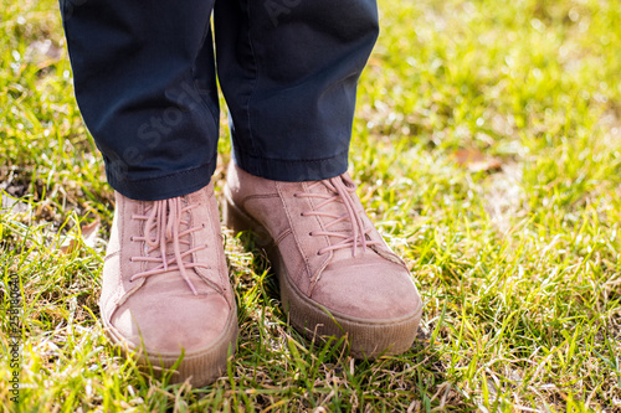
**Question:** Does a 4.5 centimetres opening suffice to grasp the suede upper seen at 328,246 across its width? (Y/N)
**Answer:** N.

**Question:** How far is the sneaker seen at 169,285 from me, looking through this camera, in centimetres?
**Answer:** 59.1 centimetres.

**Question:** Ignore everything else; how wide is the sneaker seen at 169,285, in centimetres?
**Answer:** 9.8 centimetres.

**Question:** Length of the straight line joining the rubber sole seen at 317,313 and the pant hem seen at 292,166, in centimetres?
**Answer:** 12.2 centimetres.

